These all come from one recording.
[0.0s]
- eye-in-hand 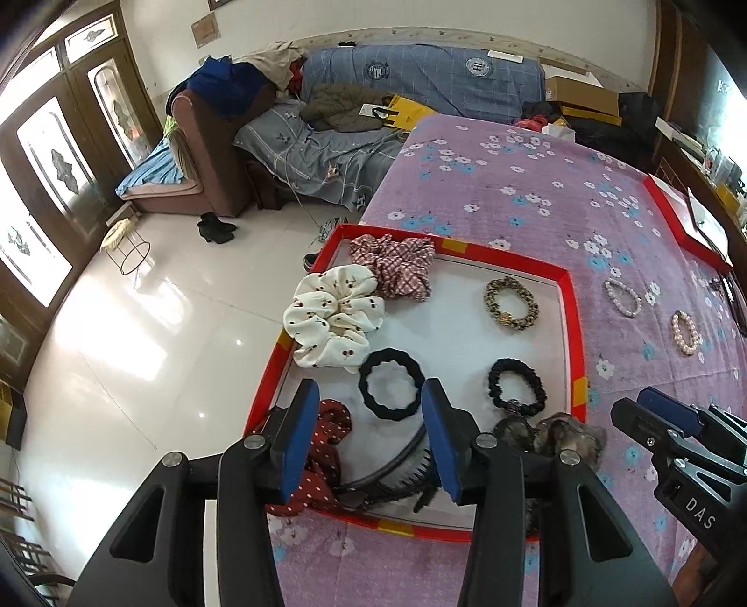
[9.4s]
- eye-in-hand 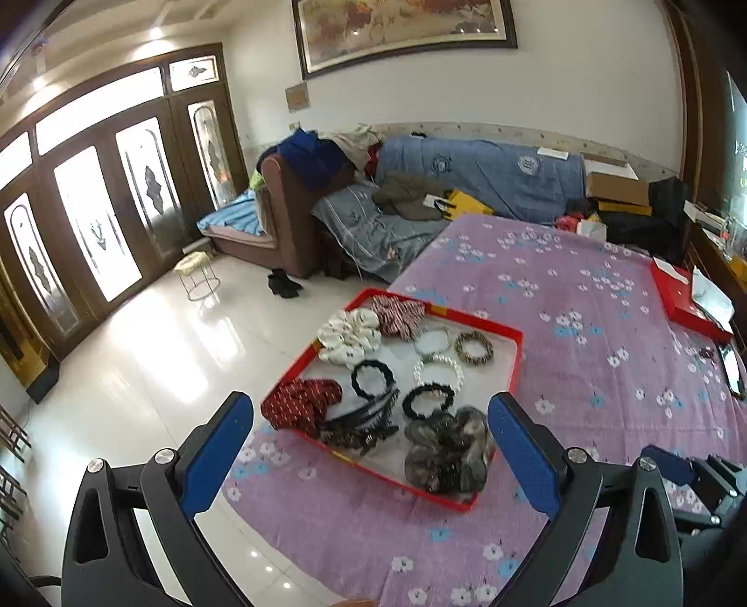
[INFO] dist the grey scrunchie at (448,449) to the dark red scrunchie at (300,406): 15.9 cm.
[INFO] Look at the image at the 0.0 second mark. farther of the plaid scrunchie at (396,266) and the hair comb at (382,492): The plaid scrunchie.
